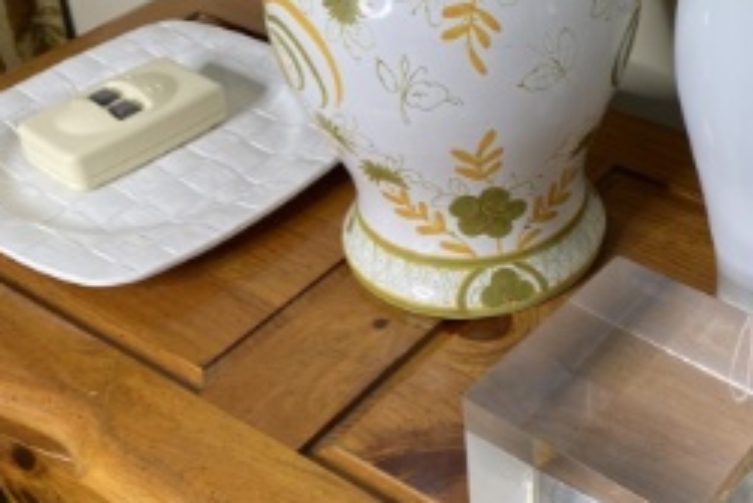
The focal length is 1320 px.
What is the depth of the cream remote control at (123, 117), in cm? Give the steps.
Edge pixels: (32, 165), (217, 83)
True size parallel to the image plane ≈ 12.9 cm
Size in the image = √((217 - 32)² + (165 - 83)²) = 202 px
Distance from the camera = focal length · true size / size in the image = 1320 · 12.9 / 202 = 84.3 cm
